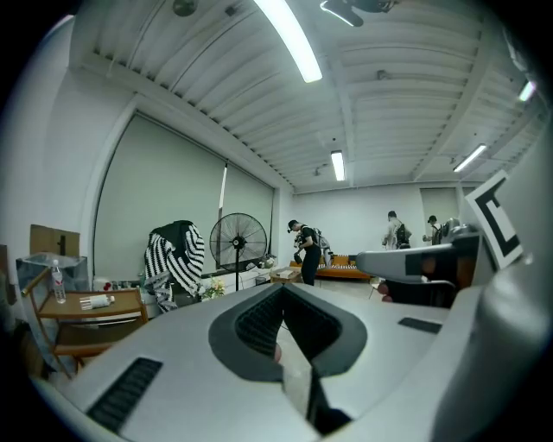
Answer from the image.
depth of the point at (259,211)
A: 1.12 m
B: 1.88 m
C: 3.15 m
-> C: 3.15 m
Please compare the point at (382,172) and the point at (228,195) and say which is nearer to the camera.
A: the point at (382,172)
B: the point at (228,195)
-> B: the point at (228,195)
In the actual world, the point at (333,207) is how far from the point at (353,236)?
A: 1.03 m
B: 0.48 m
-> A: 1.03 m
Determine the distance from the point at (228,195) to the point at (259,211).
A: 2.05 m
B: 0.98 m
-> B: 0.98 m
i need the depth for the point at (372,161)
A: 4.68 m
B: 1.31 m
C: 2.47 m
-> C: 2.47 m
Straight-line distance, the point at (382,172) to the point at (282,331)?
A: 6.46 m
B: 2.54 m
C: 1.59 m
D: 4.05 m
-> D: 4.05 m
